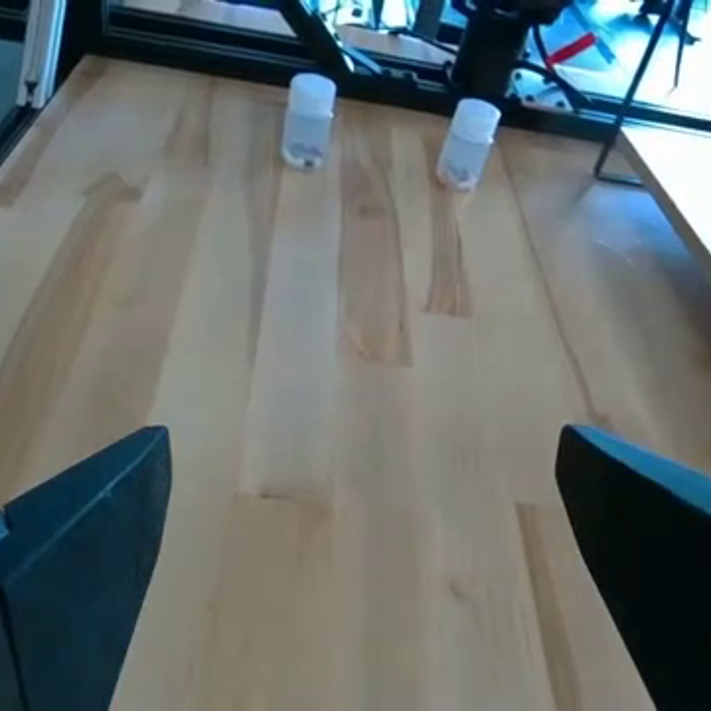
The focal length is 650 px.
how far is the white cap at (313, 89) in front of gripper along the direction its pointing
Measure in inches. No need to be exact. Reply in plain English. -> The forward distance from the fingertips along the approach axis to the white cap at (313, 89) is 15 in.
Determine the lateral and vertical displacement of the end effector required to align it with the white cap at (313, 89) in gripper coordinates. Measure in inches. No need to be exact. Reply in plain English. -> The in-plane displacement from the gripper axis to the white cap at (313, 89) amounts to 1 in to the left and 3 in up.
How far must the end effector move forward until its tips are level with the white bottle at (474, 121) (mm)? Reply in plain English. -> Along the gripper's pointing direction, the white bottle at (474, 121) lies ahead of the fingertips by 405 mm.
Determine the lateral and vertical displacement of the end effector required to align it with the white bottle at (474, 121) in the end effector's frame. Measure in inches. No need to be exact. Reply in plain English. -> The in-plane displacement from the gripper axis to the white bottle at (474, 121) amounts to 4 in to the right and 2 in up.
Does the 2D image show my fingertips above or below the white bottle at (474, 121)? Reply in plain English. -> In the 2D image, the fingertips are below the white bottle at (474, 121).
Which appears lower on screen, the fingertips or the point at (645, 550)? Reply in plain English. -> In the picture, the point at (645, 550) appears lower than the fingertips.
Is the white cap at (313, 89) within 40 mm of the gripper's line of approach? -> No
